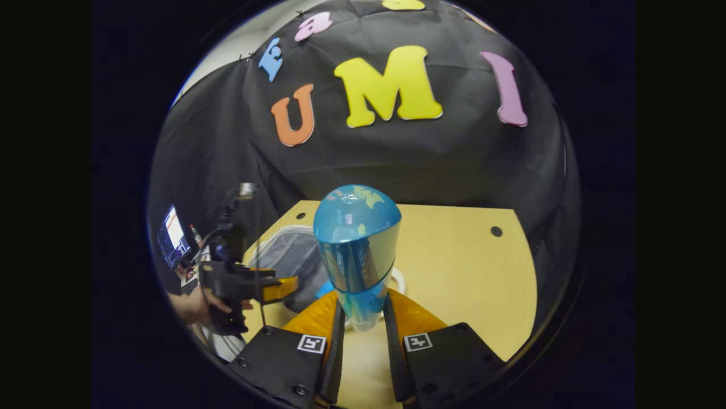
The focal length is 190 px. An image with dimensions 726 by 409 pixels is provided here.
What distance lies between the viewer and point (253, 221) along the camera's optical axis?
92.5 cm

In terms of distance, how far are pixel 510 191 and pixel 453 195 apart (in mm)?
265

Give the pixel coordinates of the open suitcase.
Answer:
(283, 255)

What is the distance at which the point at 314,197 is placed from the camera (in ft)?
2.966

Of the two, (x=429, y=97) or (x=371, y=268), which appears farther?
(x=429, y=97)

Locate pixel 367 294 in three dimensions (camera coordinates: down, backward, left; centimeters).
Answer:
(4.0, -8.4, -0.4)

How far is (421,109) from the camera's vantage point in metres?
0.515

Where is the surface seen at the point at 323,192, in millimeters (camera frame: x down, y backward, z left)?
(-163, -898, 180)

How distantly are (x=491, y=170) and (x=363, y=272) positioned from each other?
745mm

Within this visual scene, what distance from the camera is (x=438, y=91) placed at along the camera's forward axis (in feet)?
1.459

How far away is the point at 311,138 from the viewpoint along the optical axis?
2.371 feet

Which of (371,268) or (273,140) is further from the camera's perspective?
(273,140)

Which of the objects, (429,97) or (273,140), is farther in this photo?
(273,140)

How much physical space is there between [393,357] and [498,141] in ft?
2.453

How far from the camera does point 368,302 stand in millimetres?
91

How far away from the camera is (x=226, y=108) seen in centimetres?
54.5

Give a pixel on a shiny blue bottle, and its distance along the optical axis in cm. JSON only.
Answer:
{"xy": [357, 249], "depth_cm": 6.3}

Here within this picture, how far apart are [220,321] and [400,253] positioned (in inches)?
20.17

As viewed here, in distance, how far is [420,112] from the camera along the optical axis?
0.522 m
